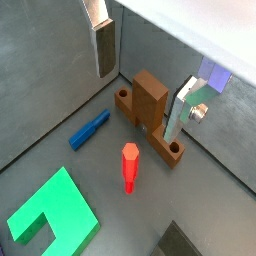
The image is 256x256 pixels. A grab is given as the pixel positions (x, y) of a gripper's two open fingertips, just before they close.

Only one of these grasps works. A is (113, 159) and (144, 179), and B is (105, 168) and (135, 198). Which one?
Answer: A

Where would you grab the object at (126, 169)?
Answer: [[115, 164], [144, 167]]

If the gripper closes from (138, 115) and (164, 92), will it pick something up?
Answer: Yes

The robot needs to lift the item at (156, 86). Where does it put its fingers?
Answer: [[131, 86], [167, 113]]

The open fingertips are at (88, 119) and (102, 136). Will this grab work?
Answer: Yes

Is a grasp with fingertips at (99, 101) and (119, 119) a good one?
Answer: No

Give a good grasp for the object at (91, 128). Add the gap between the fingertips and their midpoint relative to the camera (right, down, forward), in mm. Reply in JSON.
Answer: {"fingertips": [[83, 124], [97, 140]], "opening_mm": 50, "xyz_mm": [-76, 5, 346]}

